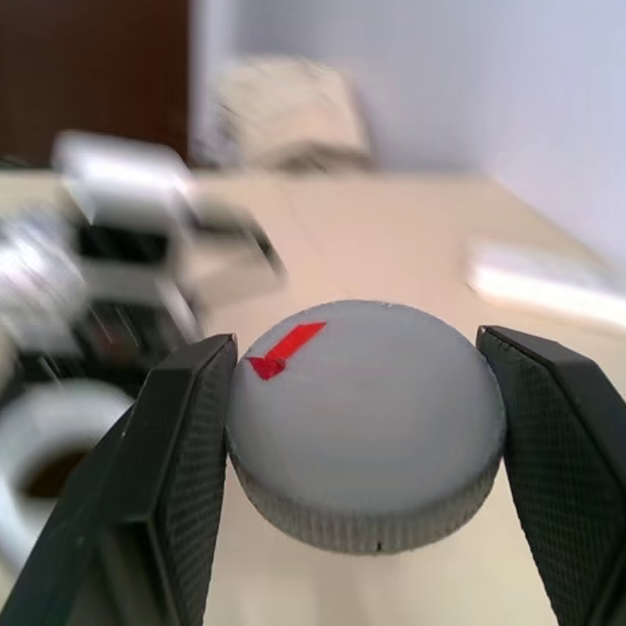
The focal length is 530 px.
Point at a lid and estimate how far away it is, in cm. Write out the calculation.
Position in the image: (360, 423)
Edges: (230, 409), (503, 446)
Apparent span = √((503 - 230)² + (446 - 409)²) = 275 px
Physical span ≈ 4.4 cm
Depth = focal length × physical span / apparent span = 530 × 4.4 / 275 = 8.5 cm
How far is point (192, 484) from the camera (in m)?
0.069
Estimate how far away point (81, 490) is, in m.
0.062
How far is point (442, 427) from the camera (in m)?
0.084
